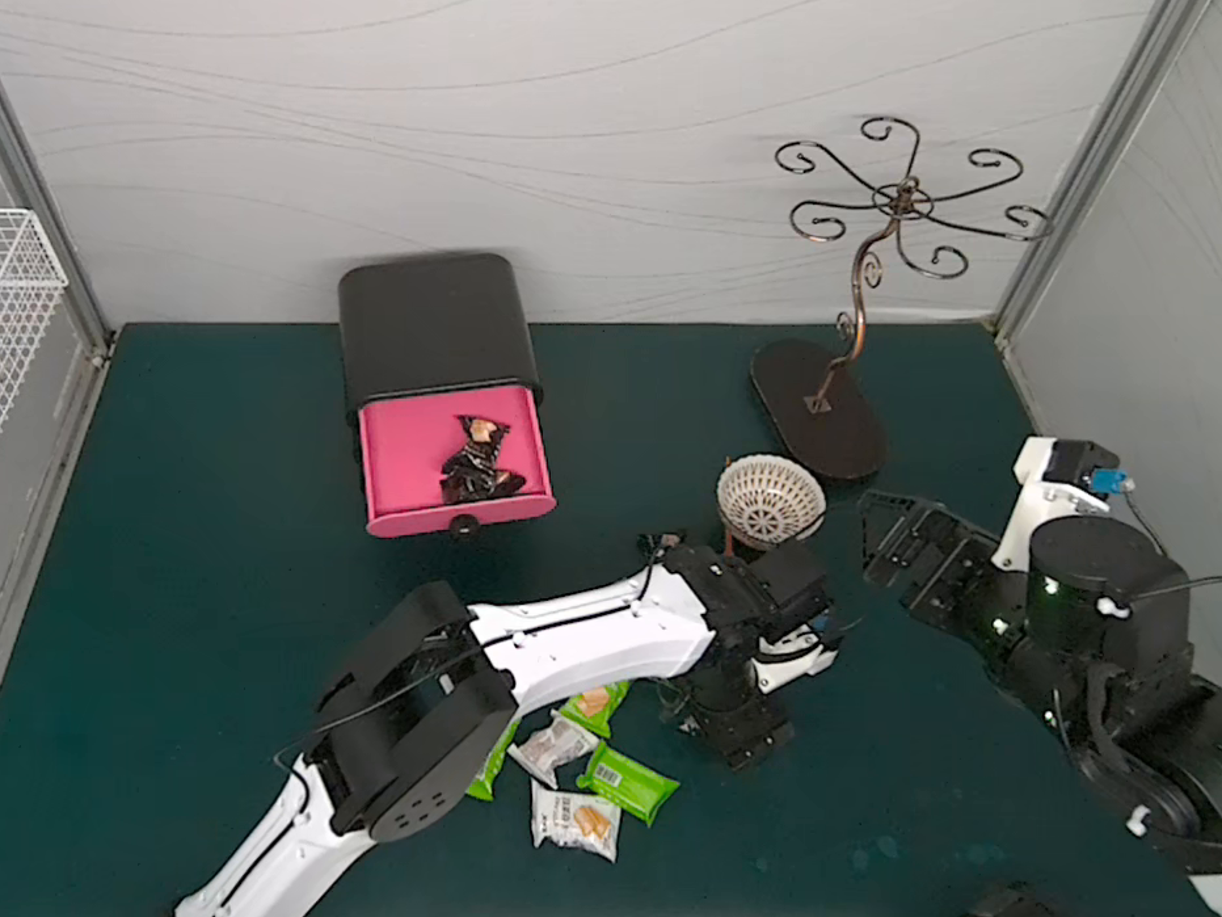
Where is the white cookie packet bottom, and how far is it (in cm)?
(573, 820), 82.7 cm
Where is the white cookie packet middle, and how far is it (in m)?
(561, 743), 0.875 m
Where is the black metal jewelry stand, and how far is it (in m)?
(837, 438), 1.110 m
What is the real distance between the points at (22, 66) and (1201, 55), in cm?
118.2
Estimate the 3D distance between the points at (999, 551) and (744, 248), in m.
0.65
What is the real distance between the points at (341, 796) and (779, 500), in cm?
63.7
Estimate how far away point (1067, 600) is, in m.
0.49
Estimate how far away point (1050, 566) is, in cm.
49.3
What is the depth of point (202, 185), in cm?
111.0
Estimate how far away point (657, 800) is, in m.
0.85
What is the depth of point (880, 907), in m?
0.81
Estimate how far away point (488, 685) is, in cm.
52.4
